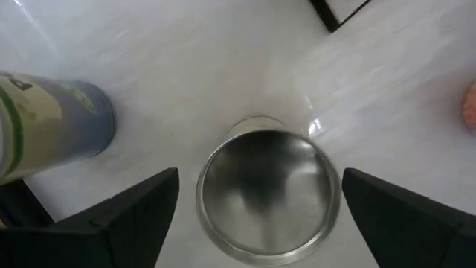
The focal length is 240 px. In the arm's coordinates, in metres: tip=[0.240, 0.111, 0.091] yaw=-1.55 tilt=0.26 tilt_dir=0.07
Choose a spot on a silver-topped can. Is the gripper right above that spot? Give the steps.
Silver-topped can: pixel (265, 195)
Spot straight below the gripper: (262, 178)
Error right in the image ≈ 0.001 m
Error up in the image ≈ -0.008 m
Image right, in the arm's axes = (cos(yaw), sin(yaw)) = (cos(-1.55), sin(-1.55)) = (0.021, -1.000)
Image up, in the arm's axes = (-sin(yaw), cos(yaw)) = (1.000, 0.021)
Move = error right × image right + error up × image up = 0.001 × (0.021, -1.000) + (-0.008) × (1.000, 0.021) = (-0.008, -0.001) m
Target = tip + move = (0.240, 0.111) + (-0.008, -0.001) = (0.232, 0.110) m
Length of the move = √((-0.008)² + (-0.001)²) = 0.008 m
Lined up (within 0.02 m)? 0.008 < 0.02, so yes
